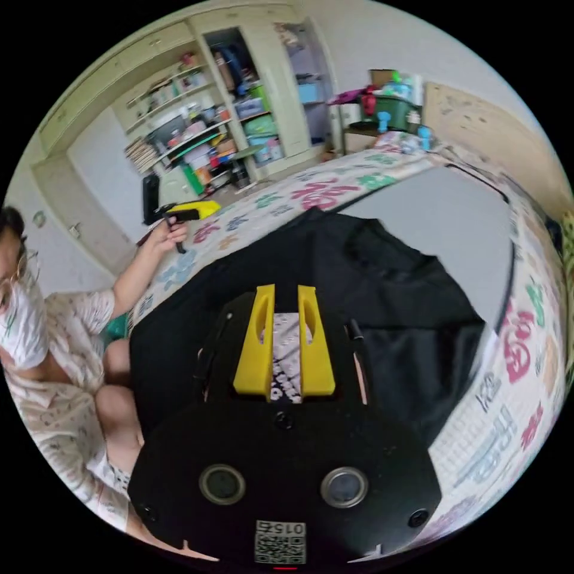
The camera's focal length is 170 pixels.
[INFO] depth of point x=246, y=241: 559 millimeters
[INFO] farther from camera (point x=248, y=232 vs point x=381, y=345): Point x=248, y=232
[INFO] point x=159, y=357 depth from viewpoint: 376 millimeters
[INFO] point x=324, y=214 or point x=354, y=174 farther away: Point x=354, y=174
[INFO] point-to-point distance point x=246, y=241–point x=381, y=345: 505 millimeters
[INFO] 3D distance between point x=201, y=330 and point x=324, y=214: 486 millimeters
